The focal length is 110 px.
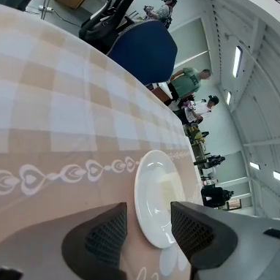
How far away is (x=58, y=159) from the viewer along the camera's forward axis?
71 millimetres

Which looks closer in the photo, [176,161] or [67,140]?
[67,140]

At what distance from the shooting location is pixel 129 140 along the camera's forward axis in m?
0.15

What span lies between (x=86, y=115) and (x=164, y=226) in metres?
0.18

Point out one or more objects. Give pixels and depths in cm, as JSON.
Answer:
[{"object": "plate", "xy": [159, 193], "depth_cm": 16.0}]

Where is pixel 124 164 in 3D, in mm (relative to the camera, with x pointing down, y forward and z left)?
(29, 124, 18)

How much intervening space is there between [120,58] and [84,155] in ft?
2.42

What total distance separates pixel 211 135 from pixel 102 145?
18.599ft

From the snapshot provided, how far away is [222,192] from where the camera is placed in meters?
2.19

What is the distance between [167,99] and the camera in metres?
1.56

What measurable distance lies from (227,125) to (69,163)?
19.158ft

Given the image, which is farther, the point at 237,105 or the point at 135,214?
the point at 237,105

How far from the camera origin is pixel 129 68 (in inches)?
26.47

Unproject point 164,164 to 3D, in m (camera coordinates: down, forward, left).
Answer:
(0.046, 0.202, -0.046)

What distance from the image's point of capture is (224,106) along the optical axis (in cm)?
426.2

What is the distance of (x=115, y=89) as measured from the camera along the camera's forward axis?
159mm

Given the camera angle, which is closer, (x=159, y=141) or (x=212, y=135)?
(x=159, y=141)

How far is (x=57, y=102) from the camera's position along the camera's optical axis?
8.2 cm
